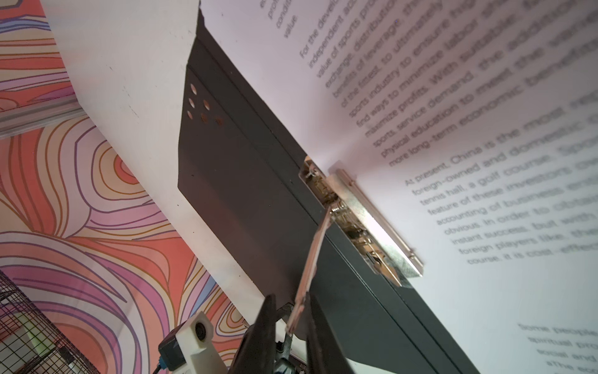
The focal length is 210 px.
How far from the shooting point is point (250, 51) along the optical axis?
11.6 cm

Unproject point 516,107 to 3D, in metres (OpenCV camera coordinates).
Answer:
(0.071, -0.023, 0.065)

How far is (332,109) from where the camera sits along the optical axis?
104mm

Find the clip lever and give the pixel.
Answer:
(314, 252)

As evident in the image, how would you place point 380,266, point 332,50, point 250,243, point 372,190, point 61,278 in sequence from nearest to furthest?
1. point 332,50
2. point 372,190
3. point 380,266
4. point 250,243
5. point 61,278

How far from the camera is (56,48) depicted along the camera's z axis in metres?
0.411

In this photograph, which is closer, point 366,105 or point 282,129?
point 366,105

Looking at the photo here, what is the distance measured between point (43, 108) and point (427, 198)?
2.550 ft

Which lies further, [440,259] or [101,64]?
[101,64]

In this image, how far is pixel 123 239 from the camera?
0.543 metres

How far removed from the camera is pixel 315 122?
114 millimetres

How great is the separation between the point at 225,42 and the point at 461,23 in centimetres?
11.4

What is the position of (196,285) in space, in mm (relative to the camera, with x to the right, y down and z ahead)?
(-267, 270, 608)

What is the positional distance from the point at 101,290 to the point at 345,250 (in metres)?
0.630

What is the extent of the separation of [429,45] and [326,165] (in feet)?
0.224

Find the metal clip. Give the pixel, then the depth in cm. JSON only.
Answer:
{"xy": [365, 227], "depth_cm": 12.7}

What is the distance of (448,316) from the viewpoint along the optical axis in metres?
0.124

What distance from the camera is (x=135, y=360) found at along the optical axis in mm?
506

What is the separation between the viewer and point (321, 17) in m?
0.086
